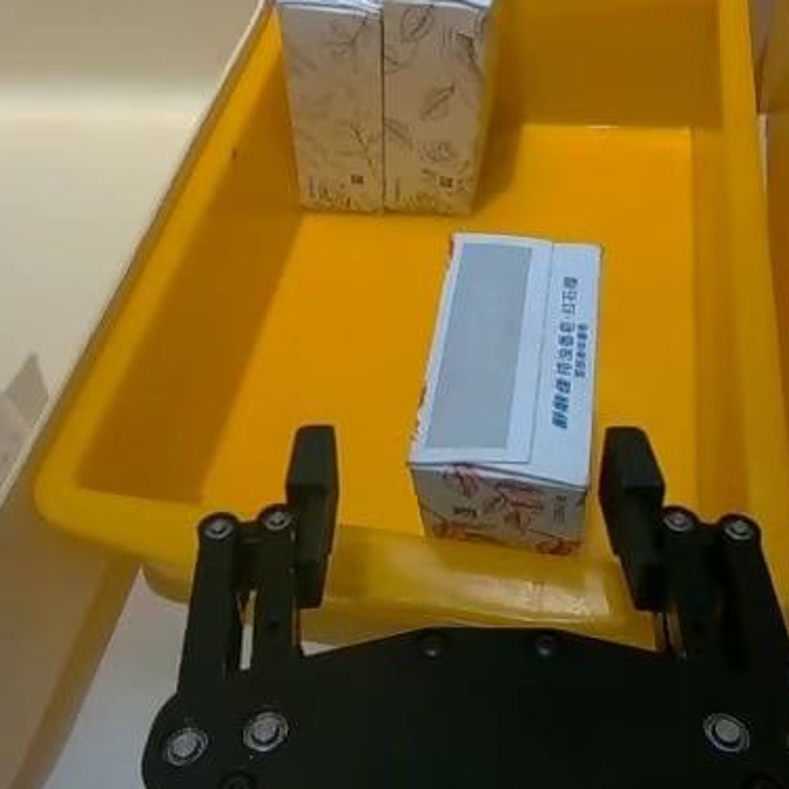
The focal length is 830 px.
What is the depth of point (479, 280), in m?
0.183
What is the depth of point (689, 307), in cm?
29.6
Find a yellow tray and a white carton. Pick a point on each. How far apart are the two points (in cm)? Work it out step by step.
Yellow tray: at (265, 315), depth ≈ 31.3 cm
White carton: at (498, 456), depth ≈ 15.7 cm
Offset across the image ≈ 7.7 cm
Depth offset = 31.3 - 15.7 = 15.6 cm
Straight-line distance = √(offset across the image² + depth offset²) = √(7.7² + 15.6²) = 17.4 cm
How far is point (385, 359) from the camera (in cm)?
29.9
